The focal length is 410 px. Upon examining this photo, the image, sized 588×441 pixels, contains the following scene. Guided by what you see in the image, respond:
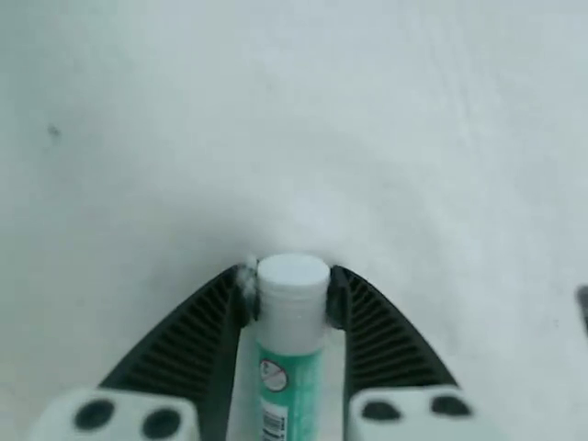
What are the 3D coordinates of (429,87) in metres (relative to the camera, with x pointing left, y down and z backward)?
(-0.037, -0.039, -0.122)

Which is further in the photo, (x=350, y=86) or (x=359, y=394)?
(x=350, y=86)

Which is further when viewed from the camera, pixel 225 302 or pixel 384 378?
pixel 225 302

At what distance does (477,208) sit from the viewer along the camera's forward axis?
0.436 feet

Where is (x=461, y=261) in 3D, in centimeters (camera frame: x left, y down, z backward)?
(-5.3, 1.4, -13.9)

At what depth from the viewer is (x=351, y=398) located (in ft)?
0.273

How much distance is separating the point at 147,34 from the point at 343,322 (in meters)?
0.098

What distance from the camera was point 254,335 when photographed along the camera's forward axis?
137 mm

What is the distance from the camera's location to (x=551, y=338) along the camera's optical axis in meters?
0.148

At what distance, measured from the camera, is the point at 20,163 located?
0.129 meters

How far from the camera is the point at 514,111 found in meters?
0.124

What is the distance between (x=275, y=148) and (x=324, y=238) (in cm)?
3.3

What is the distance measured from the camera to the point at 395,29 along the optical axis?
117mm

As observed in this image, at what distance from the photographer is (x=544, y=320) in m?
0.145

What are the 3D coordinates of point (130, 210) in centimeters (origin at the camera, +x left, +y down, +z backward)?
(5.5, -0.3, -13.3)

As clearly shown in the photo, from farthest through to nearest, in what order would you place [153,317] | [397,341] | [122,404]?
[153,317] > [397,341] > [122,404]

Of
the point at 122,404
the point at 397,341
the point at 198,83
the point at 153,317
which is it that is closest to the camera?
the point at 122,404

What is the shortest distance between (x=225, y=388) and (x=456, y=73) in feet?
0.347

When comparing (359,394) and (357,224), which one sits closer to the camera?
(359,394)

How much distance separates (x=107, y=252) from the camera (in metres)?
0.138

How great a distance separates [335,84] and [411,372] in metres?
0.080

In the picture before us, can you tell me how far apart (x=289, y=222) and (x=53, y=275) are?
0.272 ft
